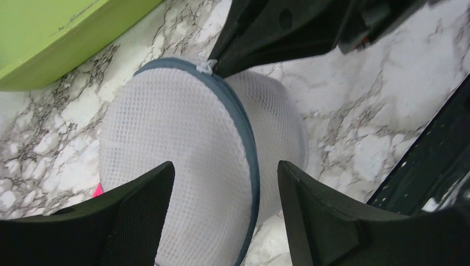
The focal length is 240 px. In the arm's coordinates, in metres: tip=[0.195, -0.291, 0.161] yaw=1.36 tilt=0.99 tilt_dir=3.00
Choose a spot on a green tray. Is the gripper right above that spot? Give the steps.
Green tray: at (83, 20)
Spot straight below the gripper: (225, 165)
Gap right in the image ≈ -0.156 m
Gap up in the image ≈ 0.147 m
Image right, in the arm's axes = (cos(yaw), sin(yaw)) = (cos(1.36), sin(1.36)) = (0.209, 0.978)
Image up, in the arm's axes = (-sin(yaw), cos(yaw)) = (-0.978, 0.209)
Move = gap right × image right + gap up × image up = -0.156 × (0.209, 0.978) + 0.147 × (-0.978, 0.209) = (-0.176, -0.122) m
Goal = tip + move = (0.195, -0.291) + (-0.176, -0.122) = (0.019, -0.413) m
Length of the move = √((-0.176)² + (-0.122)²) = 0.214 m
Lined up (within 0.02 m)? 0.214 ≥ 0.02, so no
